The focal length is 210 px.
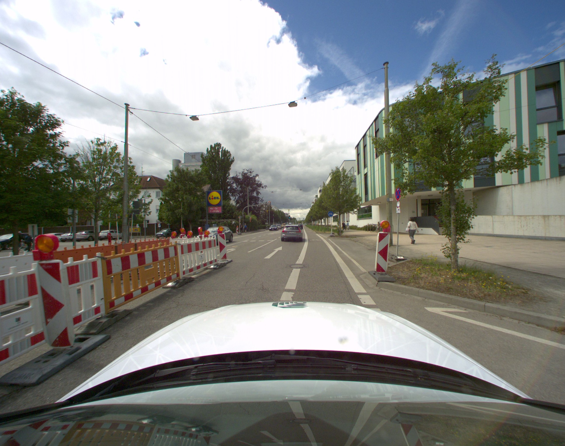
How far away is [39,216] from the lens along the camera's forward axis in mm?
10935

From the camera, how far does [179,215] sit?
2957 cm

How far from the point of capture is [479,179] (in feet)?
51.3

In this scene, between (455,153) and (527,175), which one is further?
(527,175)

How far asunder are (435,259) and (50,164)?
1829 centimetres

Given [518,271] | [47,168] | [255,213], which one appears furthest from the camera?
[255,213]

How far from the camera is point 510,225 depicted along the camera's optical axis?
42.2 ft

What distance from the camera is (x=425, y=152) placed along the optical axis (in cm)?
527

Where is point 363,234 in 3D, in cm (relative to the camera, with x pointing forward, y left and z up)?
(2263, -823, -136)

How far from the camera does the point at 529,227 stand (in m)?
11.8

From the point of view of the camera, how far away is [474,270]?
5108 millimetres

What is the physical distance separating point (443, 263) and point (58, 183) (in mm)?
18222

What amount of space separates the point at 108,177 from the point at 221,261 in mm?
14470

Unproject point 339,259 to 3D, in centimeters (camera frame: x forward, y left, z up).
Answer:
(867, -218, -151)

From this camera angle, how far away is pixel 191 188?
3125 cm

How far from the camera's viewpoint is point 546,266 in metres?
5.62

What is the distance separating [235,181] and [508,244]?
221ft

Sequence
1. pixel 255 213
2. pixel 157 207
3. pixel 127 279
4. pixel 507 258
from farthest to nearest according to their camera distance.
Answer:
pixel 255 213
pixel 157 207
pixel 507 258
pixel 127 279

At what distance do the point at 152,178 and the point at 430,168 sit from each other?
45805mm

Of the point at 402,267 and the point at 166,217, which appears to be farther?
the point at 166,217

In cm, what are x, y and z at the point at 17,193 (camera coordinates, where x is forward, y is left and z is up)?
(1006, 1280, 131)

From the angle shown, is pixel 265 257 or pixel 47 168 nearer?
pixel 265 257

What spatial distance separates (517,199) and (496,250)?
926 centimetres
